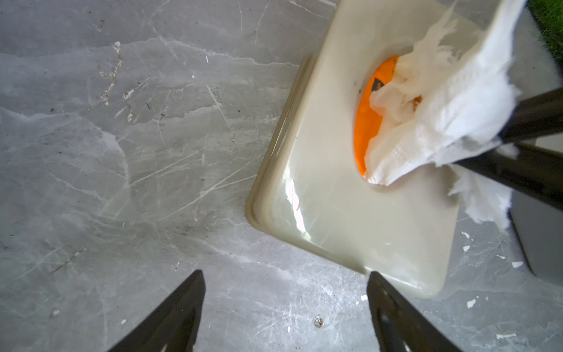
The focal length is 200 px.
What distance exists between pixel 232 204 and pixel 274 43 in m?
0.169

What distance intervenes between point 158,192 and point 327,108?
0.163 m

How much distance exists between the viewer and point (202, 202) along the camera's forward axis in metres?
0.183

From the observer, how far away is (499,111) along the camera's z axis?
3.18 inches

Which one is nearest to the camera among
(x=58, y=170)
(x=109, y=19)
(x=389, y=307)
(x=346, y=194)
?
(x=389, y=307)

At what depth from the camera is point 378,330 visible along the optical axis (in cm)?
8.3

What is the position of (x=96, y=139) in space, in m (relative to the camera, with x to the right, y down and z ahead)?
(-0.168, -0.026, 0.176)

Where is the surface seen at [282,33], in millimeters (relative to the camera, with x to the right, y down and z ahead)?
(-1, -145, 221)

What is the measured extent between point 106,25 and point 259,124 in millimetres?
174

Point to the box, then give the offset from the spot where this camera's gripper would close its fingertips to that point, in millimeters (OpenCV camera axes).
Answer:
(360, 195), offset (43, -38, 15)

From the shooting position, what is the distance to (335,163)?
10.8 centimetres

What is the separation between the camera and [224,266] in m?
0.179

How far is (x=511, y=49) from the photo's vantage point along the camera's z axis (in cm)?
7.3

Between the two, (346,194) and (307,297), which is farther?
(307,297)

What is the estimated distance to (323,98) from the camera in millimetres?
108

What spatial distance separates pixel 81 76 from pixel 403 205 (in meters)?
0.287

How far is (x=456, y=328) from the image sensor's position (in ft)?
0.675

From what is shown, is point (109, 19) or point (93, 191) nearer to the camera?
point (93, 191)
